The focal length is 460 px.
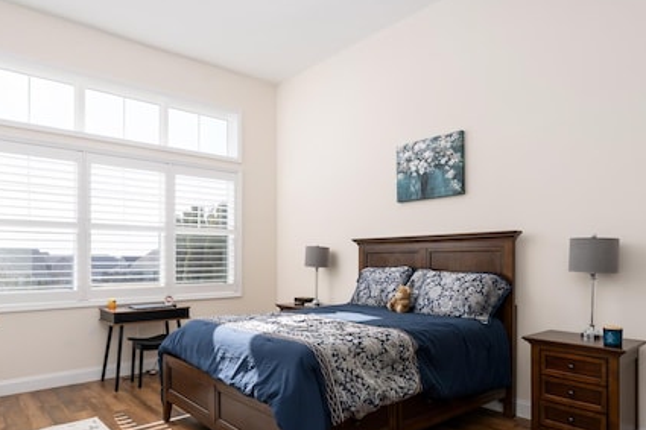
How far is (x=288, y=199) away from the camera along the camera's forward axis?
564cm

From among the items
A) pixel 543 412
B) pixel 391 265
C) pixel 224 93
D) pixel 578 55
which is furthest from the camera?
pixel 224 93

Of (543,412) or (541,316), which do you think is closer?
(543,412)

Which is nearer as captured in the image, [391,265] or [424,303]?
[424,303]

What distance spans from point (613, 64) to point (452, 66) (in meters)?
1.23

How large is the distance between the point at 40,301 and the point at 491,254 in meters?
3.84

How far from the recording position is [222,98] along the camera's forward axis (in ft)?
17.5

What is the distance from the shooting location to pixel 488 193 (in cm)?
370

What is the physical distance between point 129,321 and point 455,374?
2.86 meters

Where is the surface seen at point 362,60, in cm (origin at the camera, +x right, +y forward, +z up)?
(39, 484, 155)

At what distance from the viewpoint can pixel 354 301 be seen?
13.6 ft

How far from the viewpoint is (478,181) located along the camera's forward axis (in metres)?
3.76

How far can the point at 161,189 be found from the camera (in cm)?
480

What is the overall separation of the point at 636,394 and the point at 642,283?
2.24 feet

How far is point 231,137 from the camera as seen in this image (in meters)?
5.52

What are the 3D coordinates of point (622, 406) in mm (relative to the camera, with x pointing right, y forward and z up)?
(1682, 2557, -1084)

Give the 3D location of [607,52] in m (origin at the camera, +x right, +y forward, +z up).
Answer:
(1.83, 3.14, 1.03)

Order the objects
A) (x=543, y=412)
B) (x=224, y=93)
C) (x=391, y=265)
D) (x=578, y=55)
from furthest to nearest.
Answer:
(x=224, y=93) → (x=391, y=265) → (x=578, y=55) → (x=543, y=412)

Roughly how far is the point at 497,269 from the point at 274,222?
2.98 meters

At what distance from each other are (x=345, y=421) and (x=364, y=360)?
0.32m

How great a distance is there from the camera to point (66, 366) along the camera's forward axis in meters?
3.98

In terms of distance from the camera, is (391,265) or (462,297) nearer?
(462,297)

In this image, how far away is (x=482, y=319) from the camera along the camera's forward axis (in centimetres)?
321
